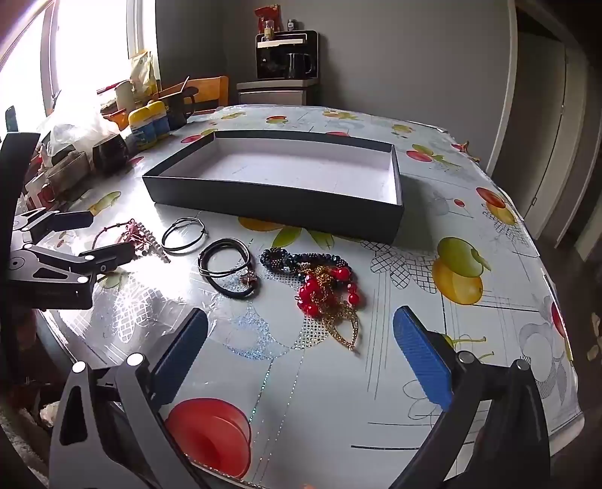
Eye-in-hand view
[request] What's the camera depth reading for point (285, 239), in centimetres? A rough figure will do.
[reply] It's about 20 cm away.
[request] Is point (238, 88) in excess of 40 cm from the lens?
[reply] Yep.
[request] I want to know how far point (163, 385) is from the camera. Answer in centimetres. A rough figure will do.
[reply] Roughly 6 cm from the viewpoint.
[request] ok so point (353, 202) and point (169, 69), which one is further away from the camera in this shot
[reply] I'd go with point (169, 69).
